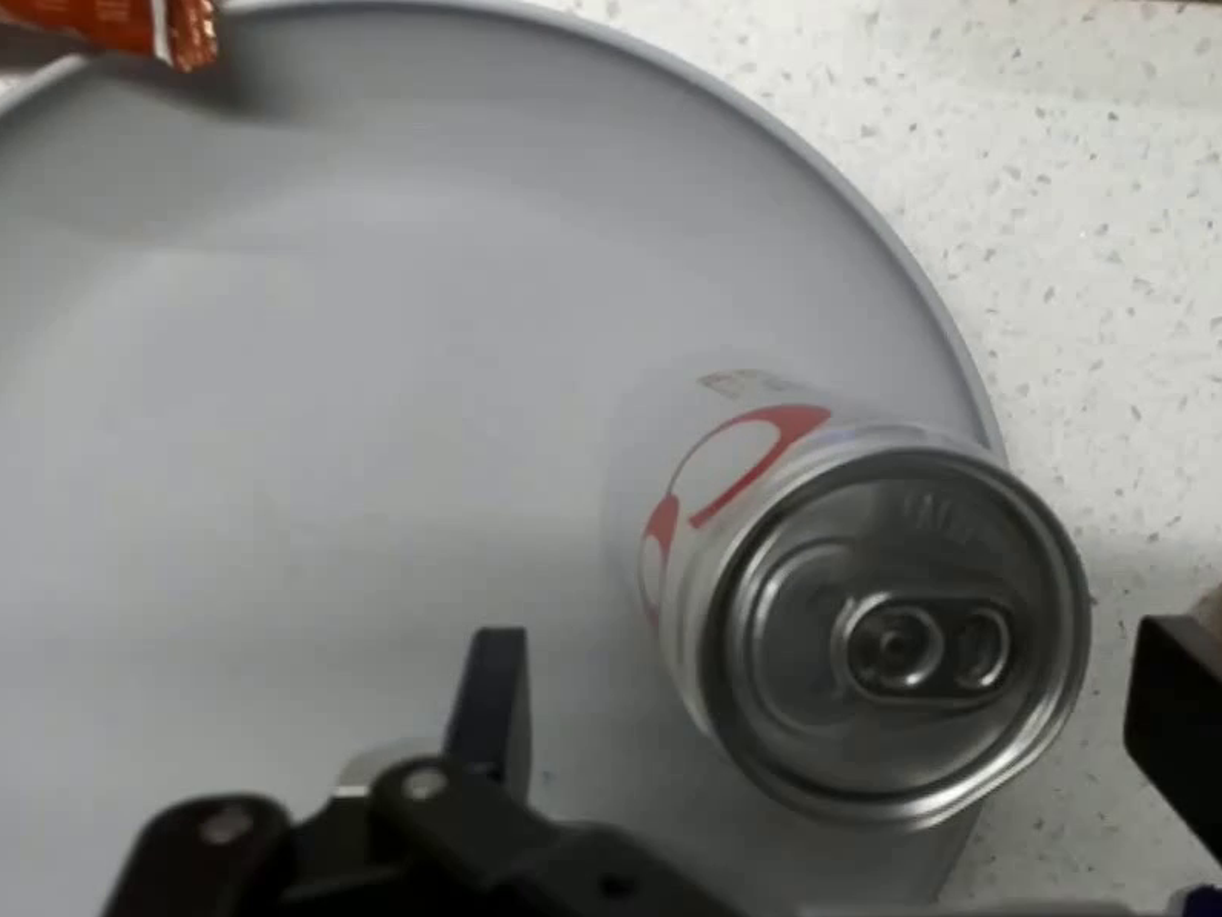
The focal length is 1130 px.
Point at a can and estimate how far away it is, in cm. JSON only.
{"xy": [845, 562], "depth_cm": 15.3}
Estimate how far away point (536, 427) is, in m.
0.244
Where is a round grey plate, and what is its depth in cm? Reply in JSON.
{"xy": [237, 327], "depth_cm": 23.3}
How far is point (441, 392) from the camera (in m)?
0.241
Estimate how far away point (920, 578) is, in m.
0.155
